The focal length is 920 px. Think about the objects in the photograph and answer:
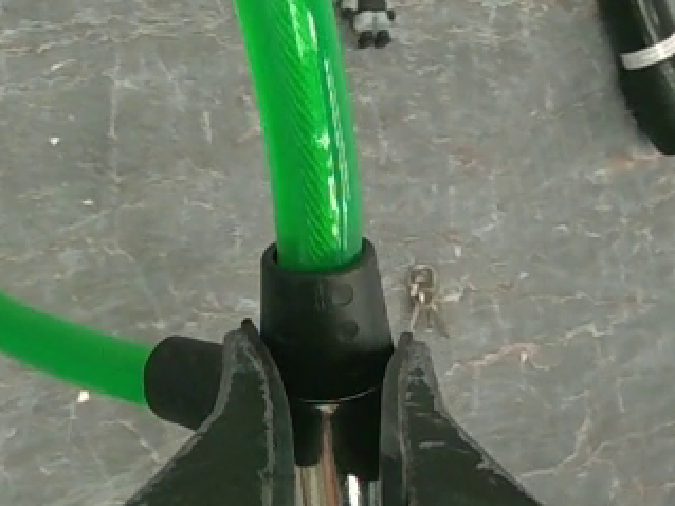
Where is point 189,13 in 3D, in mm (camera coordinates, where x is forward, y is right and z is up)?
(373, -60, 97)

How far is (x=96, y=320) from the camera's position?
35.2 centimetres

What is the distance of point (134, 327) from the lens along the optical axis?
36.2 centimetres

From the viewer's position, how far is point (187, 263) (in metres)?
0.376

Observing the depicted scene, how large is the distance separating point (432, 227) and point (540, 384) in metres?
0.123

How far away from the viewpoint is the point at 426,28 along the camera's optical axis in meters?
0.456

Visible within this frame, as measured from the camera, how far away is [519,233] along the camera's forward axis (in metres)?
0.502

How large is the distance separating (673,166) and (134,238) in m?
0.384

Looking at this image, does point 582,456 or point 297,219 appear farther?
point 582,456

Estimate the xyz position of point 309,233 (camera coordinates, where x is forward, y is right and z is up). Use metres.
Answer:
(0.126, -0.004, 0.003)

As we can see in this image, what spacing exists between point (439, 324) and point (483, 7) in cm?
16.9

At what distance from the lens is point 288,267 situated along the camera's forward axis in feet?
0.423

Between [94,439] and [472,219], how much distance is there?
22.6cm

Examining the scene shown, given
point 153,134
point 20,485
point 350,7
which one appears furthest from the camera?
point 350,7

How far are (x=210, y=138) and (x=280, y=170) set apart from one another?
264 mm

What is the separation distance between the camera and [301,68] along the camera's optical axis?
0.118 m

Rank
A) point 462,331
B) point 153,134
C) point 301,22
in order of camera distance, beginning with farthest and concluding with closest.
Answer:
point 462,331 → point 153,134 → point 301,22

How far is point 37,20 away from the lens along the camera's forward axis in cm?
33.6

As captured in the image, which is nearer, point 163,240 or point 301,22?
point 301,22

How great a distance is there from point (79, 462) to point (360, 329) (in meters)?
0.250

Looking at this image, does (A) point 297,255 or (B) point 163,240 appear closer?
(A) point 297,255

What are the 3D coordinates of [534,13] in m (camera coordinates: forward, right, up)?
(0.507, 0.110, 0.133)

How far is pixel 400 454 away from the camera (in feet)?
0.313
